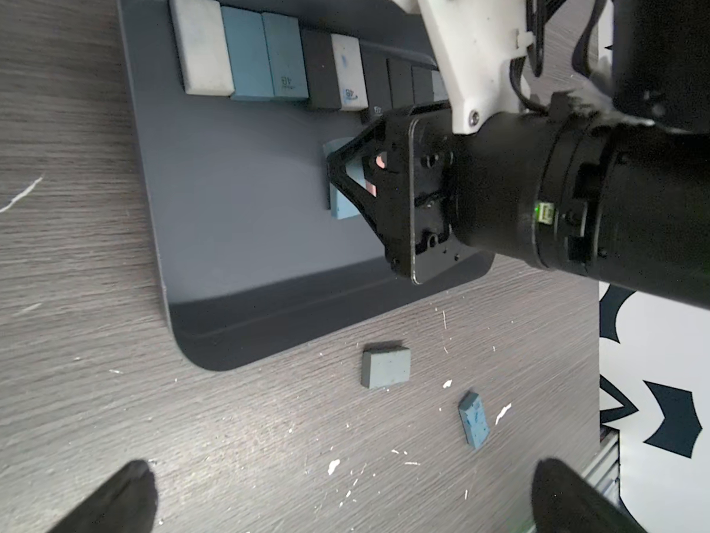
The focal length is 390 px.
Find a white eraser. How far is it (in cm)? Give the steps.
Pixel: (198, 23)
Opposite edges: (178, 48), (225, 40)
Apparent size = sqrt((225 - 178)^2 + (48 - 40)^2) = 48 px
Actual size: about 2.5 cm
Depth = focal length * actual size / apparent size = 390 * 2.5 / 48 = 20.3 cm
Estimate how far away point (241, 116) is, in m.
0.233
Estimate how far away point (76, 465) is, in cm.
18.7
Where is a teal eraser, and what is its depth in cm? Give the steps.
Pixel: (473, 418)
Opposite edges: (466, 394), (480, 446)
Apparent size = sqrt((480 - 466)^2 + (446 - 394)^2) = 54 px
Actual size: about 5.1 cm
Depth = focal length * actual size / apparent size = 390 * 5.1 / 54 = 36.8 cm
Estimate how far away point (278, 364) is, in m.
0.255
